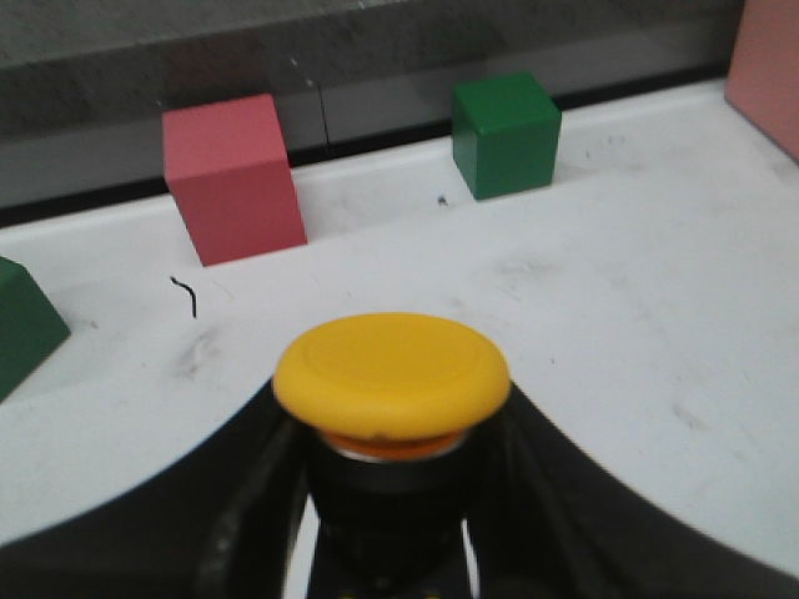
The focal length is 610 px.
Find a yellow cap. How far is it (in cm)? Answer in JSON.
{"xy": [370, 377], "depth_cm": 9.6}
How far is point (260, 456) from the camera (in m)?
0.081
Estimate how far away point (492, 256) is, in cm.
33.3
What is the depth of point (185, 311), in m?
0.316
